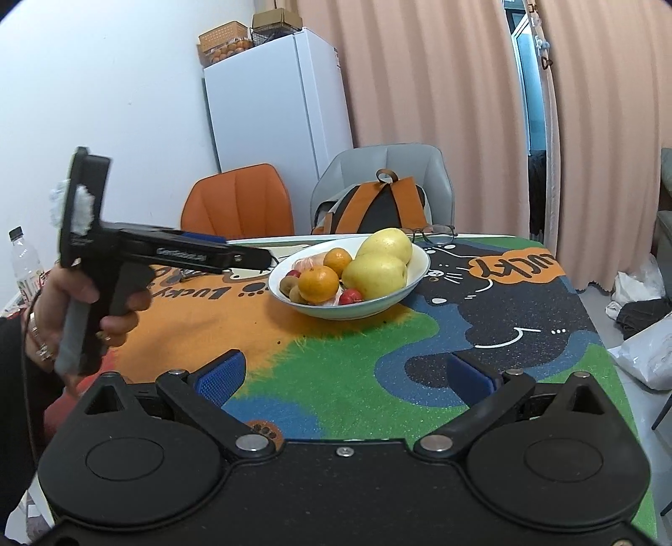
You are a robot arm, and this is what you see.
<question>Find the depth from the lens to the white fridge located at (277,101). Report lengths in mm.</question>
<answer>About 1111 millimetres from the camera.</answer>
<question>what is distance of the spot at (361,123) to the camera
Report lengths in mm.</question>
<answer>Close to 1485 millimetres.</answer>
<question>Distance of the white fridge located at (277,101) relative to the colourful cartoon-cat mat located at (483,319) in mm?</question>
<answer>It comes to 1183 millimetres.</answer>
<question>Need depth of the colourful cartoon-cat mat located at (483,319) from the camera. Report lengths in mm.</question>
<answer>310 millimetres from the camera.</answer>
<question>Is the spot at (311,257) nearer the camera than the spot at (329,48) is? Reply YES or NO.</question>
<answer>YES</answer>
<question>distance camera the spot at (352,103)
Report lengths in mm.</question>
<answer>Its depth is about 1442 millimetres.</answer>
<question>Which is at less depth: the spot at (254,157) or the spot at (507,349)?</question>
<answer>The spot at (507,349) is closest.</answer>
